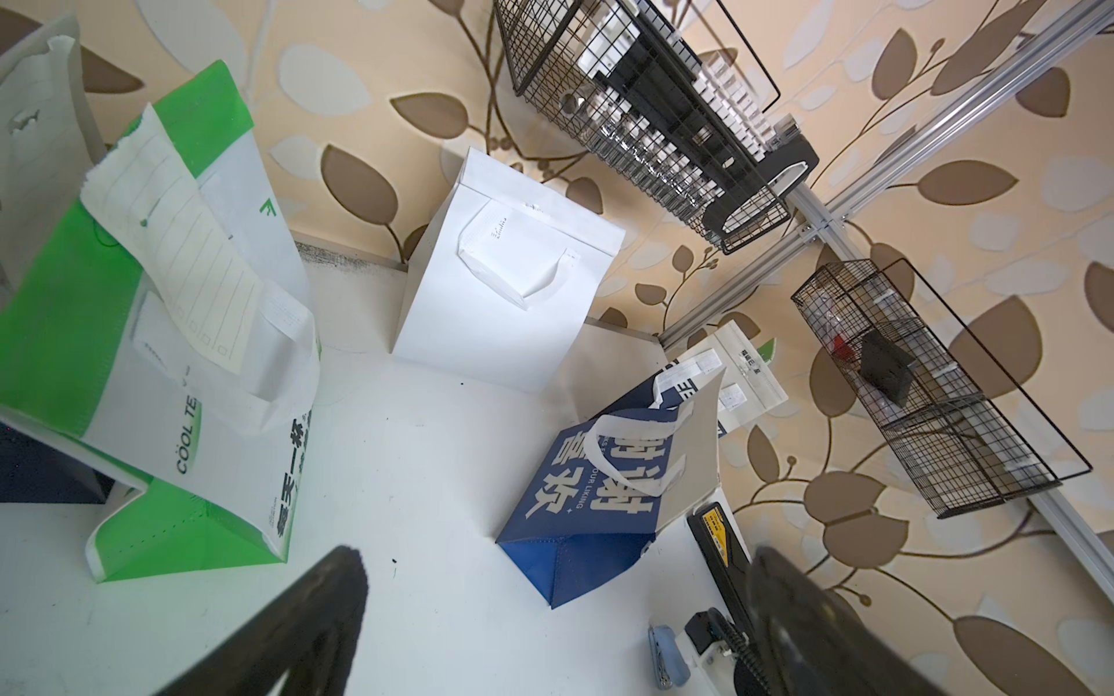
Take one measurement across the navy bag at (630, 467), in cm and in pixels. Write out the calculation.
Physical size ≈ 29.1 cm
Edge pixels: (519, 568), (717, 389)
Apparent size = √((717 - 519)² + (568 - 389)²) = 267 px
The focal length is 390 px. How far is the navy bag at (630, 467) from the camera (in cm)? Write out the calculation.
Distance from the camera = focal length · physical size / apparent size = 390 · 29.1 / 267 = 42.5 cm
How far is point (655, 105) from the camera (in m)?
0.338
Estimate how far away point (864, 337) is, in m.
0.584
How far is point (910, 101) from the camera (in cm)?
61.4
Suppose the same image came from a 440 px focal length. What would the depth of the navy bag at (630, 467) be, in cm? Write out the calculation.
Distance from the camera = focal length · physical size / apparent size = 440 · 29.1 / 267 = 48.0 cm
